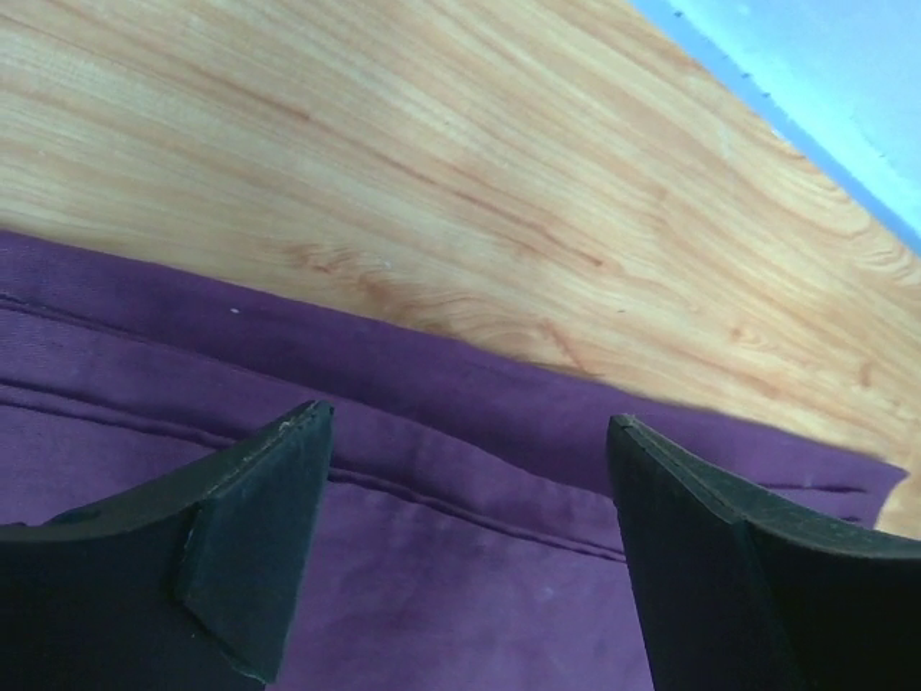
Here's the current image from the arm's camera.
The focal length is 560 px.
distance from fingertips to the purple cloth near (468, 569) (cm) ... 8
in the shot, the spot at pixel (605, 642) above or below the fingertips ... below
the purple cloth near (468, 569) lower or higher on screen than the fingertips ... lower
